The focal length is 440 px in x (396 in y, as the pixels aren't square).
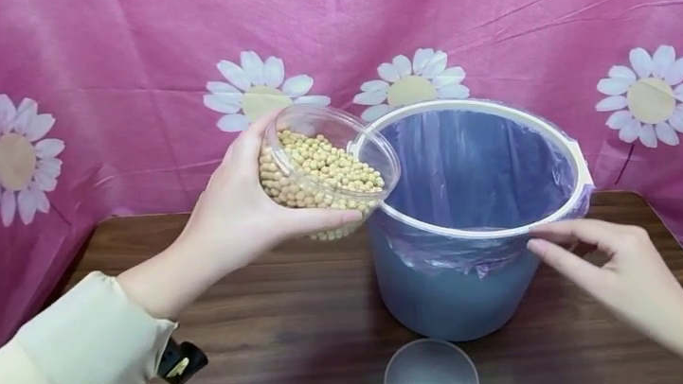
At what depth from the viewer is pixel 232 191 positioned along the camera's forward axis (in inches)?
13.01

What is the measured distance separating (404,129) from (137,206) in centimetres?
52.8

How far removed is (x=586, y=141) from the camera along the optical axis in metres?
0.73

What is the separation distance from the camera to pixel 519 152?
56.4 centimetres

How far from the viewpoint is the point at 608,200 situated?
77.2 cm

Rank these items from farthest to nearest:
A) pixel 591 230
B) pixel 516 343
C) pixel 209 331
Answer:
pixel 209 331 > pixel 516 343 > pixel 591 230

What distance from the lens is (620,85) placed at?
63.2 cm

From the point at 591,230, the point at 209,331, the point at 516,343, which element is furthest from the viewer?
the point at 209,331

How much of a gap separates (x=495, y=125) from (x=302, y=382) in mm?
442

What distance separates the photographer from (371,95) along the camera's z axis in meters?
0.68

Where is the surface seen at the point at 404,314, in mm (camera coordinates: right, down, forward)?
(86, 183, 603)

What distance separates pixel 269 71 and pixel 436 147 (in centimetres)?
26.4

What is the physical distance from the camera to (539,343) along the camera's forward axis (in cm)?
57.5

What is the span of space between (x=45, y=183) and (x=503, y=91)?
0.68m

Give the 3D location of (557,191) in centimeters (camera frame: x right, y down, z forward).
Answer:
(25.0, 0.1, 47.9)

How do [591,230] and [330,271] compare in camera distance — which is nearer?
[591,230]

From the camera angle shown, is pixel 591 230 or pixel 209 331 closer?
pixel 591 230

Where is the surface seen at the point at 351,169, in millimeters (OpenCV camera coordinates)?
(10, -24, 405)

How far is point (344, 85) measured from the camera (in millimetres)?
640

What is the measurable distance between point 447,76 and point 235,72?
314 millimetres

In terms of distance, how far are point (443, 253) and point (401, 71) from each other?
36.6 centimetres

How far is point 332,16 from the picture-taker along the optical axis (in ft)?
1.81
